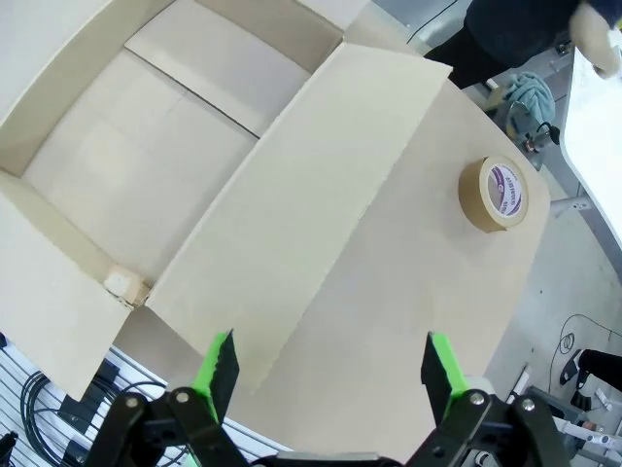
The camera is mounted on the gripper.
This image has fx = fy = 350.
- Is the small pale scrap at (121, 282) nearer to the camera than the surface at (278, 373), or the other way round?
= small pale scrap at (121, 282)
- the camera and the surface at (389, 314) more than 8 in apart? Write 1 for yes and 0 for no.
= 1
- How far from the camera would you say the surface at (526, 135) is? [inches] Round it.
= 47
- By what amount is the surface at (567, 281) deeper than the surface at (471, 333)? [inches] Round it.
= 51
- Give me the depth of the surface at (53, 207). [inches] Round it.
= 13
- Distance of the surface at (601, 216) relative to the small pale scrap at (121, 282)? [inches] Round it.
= 104
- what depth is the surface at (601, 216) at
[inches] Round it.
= 70
